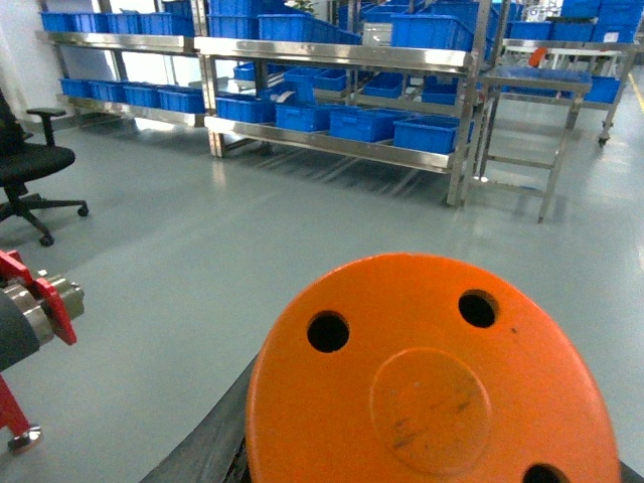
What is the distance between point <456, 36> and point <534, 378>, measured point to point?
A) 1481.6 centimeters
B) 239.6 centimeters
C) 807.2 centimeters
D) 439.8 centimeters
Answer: B) 239.6 centimeters
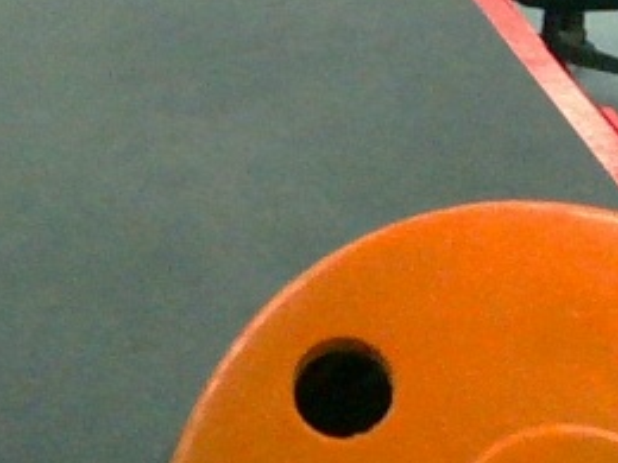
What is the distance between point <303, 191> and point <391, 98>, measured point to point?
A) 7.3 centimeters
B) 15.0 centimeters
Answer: B) 15.0 centimeters
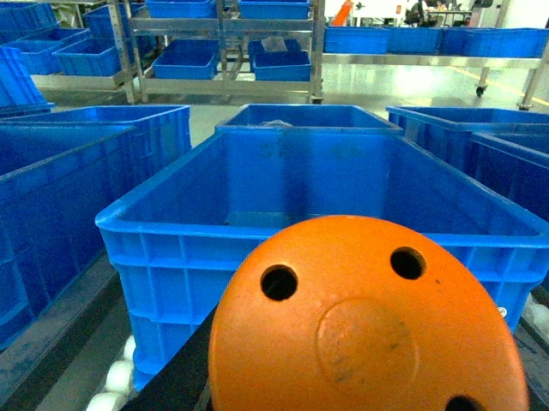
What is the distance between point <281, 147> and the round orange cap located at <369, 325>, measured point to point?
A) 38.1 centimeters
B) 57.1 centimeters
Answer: B) 57.1 centimeters
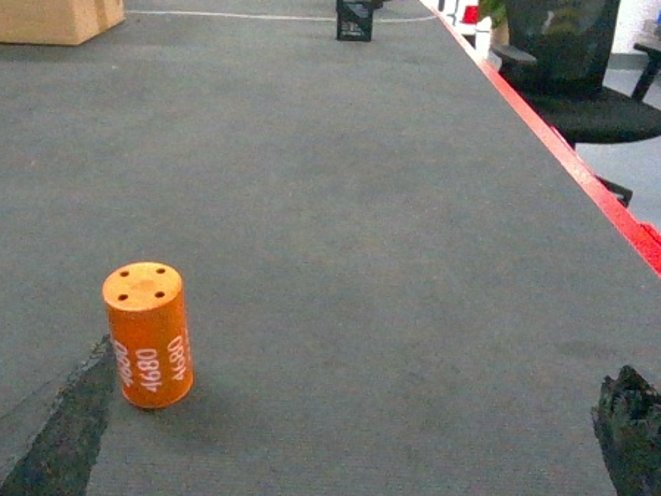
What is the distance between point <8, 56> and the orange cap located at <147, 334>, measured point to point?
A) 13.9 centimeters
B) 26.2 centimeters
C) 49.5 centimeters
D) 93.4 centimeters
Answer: D) 93.4 centimeters
